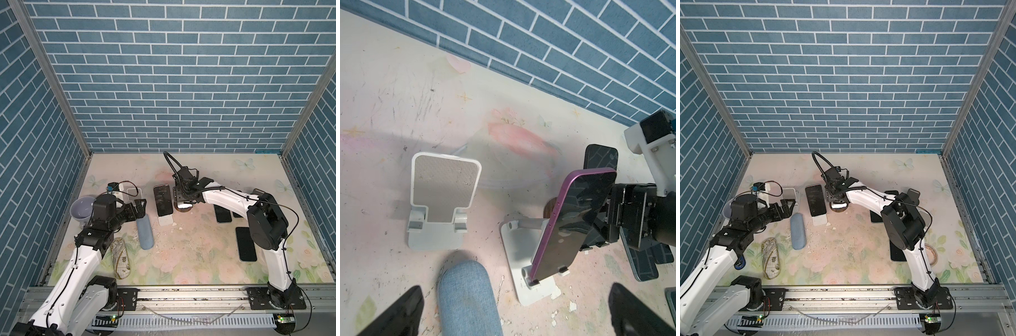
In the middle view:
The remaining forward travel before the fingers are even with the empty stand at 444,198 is 4.9 inches.
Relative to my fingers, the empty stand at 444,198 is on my left.
